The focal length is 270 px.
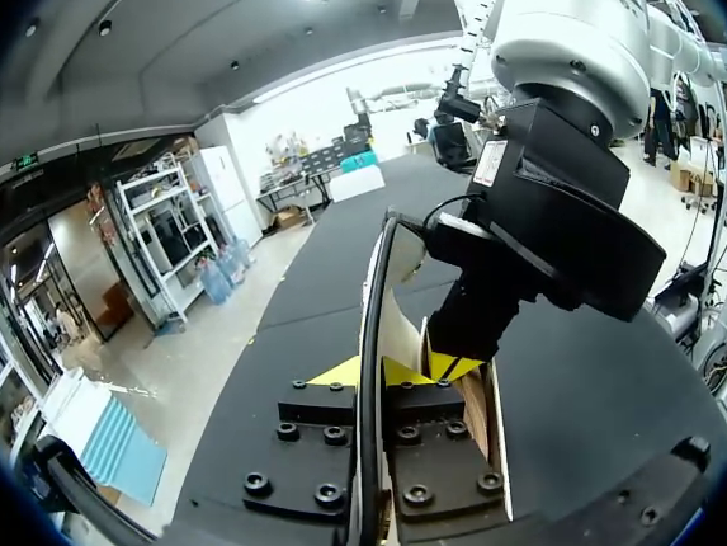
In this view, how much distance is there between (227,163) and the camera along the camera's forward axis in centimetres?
467.0

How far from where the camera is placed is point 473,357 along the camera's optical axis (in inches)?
6.45

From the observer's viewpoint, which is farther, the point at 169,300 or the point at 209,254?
the point at 209,254

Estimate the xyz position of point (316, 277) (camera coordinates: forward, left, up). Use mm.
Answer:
(706, 124, -12)

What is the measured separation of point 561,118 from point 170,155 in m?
5.057

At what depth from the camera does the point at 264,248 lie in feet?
15.390

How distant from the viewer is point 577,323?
28.3cm

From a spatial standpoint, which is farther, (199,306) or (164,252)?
(199,306)

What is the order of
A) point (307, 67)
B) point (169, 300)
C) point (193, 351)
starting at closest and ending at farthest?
point (193, 351)
point (169, 300)
point (307, 67)

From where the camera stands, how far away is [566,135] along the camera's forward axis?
75 mm

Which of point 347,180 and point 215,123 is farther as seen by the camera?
point 215,123

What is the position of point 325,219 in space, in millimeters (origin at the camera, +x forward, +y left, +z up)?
(1245, 181, 254)

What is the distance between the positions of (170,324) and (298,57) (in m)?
5.400

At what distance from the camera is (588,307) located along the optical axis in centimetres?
29.3

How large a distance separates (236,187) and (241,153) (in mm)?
845

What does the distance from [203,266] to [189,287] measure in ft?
2.371

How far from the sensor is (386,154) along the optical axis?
509.5 cm

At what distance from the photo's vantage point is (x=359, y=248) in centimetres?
78.5

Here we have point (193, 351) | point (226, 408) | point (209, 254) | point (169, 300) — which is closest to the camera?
point (226, 408)

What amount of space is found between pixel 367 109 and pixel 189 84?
16.630ft

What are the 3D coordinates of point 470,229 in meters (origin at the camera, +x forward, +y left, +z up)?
(0.118, -0.050, 0.020)

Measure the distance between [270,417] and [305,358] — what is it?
0.123 m

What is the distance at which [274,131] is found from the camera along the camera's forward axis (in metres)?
5.118
